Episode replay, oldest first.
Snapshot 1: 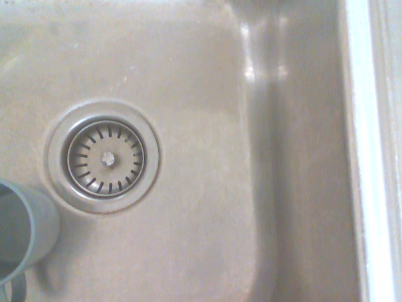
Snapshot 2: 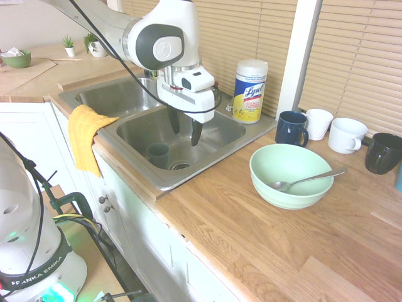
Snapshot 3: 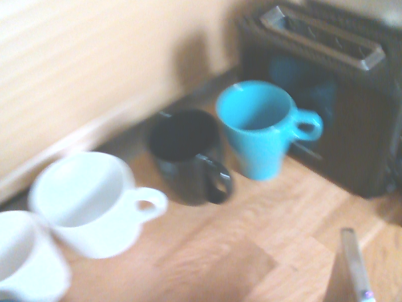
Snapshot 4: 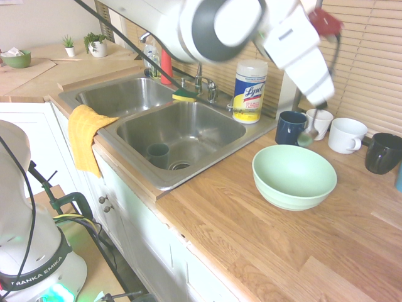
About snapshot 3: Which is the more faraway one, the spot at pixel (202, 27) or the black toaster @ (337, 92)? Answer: The spot at pixel (202, 27).
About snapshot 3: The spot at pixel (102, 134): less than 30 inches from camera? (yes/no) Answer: Yes.
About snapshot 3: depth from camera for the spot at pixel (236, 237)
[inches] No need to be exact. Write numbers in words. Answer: Eighteen inches.
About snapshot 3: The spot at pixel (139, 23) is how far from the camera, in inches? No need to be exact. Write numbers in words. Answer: Twenty inches.
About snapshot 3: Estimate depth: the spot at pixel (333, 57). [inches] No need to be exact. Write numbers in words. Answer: Fifteen inches.
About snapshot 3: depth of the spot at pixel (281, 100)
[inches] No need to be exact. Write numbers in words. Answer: Eighteen inches.
